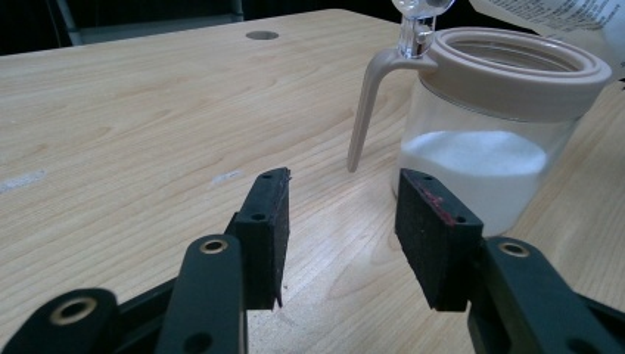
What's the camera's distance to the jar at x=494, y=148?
roughly 14.7 centimetres
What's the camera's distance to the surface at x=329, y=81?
roughly 35.0 centimetres
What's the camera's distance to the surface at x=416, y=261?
roughly 8.9 centimetres
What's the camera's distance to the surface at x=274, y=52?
roughly 41.8 centimetres
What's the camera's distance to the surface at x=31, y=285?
roughly 14.6 centimetres
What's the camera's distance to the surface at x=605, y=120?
roughly 31.0 centimetres
